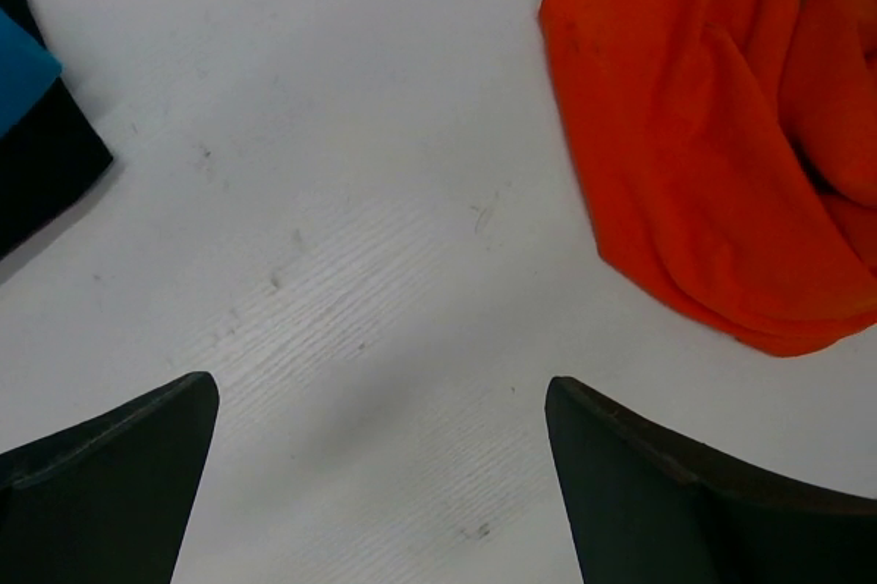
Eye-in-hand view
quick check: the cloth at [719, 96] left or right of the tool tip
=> Right
